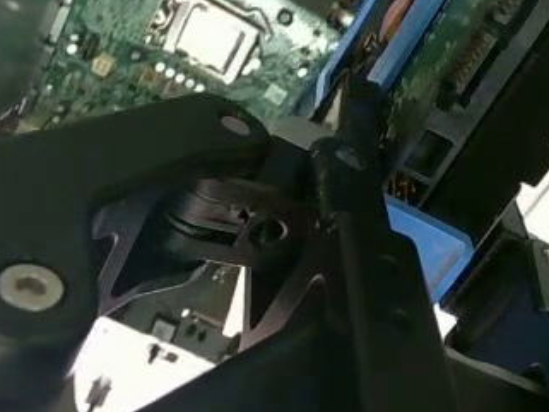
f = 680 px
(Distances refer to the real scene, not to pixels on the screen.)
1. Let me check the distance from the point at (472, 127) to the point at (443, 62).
About 14 millimetres
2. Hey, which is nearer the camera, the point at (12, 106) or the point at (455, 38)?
The point at (455, 38)
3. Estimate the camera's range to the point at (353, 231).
About 96 millimetres
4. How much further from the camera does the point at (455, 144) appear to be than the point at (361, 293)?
About 38 millimetres
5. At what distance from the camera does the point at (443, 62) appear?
About 124 millimetres
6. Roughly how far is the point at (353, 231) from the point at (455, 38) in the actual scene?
About 50 millimetres
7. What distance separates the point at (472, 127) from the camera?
About 120 millimetres
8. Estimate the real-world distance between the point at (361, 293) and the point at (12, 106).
About 457 millimetres
